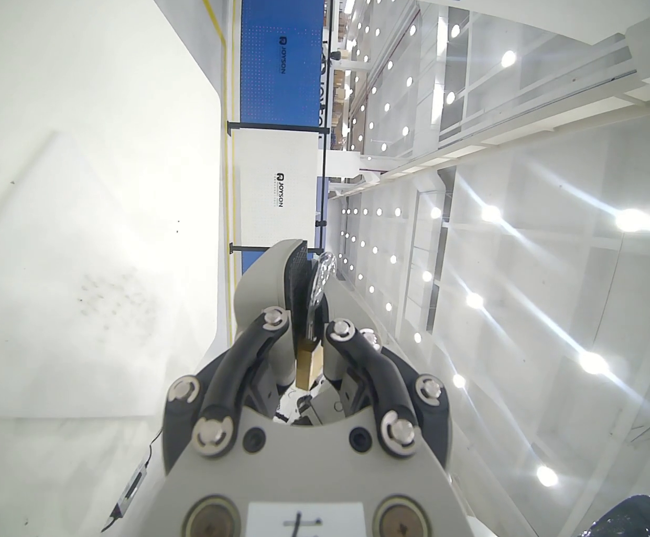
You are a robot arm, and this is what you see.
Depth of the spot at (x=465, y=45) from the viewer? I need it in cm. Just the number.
830.0
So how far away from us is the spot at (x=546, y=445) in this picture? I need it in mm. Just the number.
6232
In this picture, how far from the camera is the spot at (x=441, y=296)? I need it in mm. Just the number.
9367
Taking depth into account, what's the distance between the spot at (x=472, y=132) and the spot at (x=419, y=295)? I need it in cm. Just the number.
595.0
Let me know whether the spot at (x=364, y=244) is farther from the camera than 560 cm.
yes
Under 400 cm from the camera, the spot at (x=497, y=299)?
no
